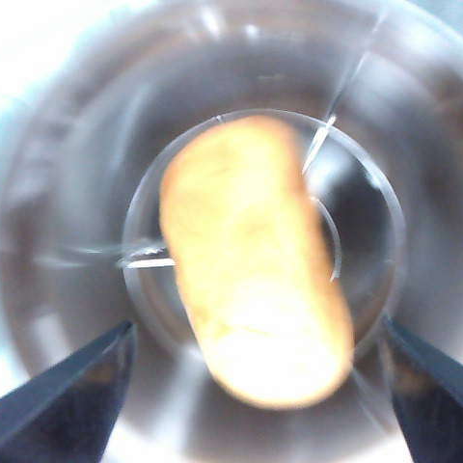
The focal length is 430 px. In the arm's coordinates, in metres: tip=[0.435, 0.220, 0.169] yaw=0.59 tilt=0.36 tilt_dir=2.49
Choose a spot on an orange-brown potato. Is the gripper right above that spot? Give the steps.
Orange-brown potato: pixel (251, 258)
Going straight down, the gripper lands at: (262, 330)
Error right in the image ≈ -0.003 m
Error up in the image ≈ 0.021 m
Image right, in the arm's axes = (cos(yaw), sin(yaw)) = (cos(0.59), sin(0.59)) = (0.831, 0.556)
Image up, in the arm's axes = (-sin(yaw), cos(yaw)) = (-0.556, 0.831)
Move = error right × image right + error up × image up = -0.003 × (0.831, 0.556) + 0.021 × (-0.556, 0.831) = (-0.014, 0.016) m
Goal = tip + move = (0.435, 0.220) + (-0.014, 0.016) = (0.421, 0.236) m
Distance to move = √((-0.014)² + 0.016²) = 0.021 m
Lined up (within 0.02 m)? 0.021 ≥ 0.02, so no
